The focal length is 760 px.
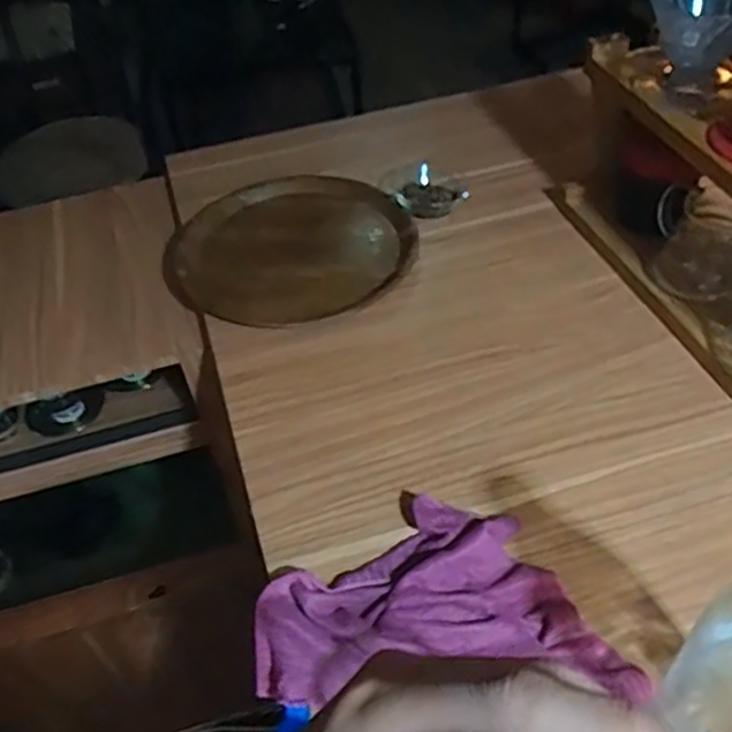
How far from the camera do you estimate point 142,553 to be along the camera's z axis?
48.47 inches

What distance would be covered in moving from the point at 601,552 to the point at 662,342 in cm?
28.1

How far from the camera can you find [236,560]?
3.893 ft

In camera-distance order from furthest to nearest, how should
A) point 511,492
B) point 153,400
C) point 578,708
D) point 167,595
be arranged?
point 167,595 > point 153,400 > point 511,492 > point 578,708

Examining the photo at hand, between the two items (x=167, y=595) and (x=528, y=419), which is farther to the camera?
(x=167, y=595)

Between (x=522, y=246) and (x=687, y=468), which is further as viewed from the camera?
(x=522, y=246)

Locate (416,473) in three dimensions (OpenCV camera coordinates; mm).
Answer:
(49, 102, 714)

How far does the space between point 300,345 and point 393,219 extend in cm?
24.9

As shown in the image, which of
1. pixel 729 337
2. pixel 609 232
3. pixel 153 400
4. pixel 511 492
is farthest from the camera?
pixel 153 400

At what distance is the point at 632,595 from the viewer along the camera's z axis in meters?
0.61

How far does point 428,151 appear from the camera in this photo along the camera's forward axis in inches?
43.17

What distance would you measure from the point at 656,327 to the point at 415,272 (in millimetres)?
282

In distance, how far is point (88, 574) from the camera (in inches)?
48.26

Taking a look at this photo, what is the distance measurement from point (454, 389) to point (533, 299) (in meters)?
0.17

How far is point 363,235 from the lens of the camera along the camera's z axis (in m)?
0.97

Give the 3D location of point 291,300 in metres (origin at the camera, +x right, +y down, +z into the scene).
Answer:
(-0.089, -0.077, 0.911)

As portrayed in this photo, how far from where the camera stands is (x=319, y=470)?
72.4 centimetres

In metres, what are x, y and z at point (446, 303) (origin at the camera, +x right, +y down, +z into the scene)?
(0.094, -0.071, 0.886)

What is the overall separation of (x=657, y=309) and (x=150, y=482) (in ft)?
2.68

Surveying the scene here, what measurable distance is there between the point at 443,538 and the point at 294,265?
438mm

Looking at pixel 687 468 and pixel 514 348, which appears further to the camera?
pixel 514 348

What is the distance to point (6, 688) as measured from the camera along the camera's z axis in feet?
3.76

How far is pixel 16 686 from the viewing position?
1.15 meters
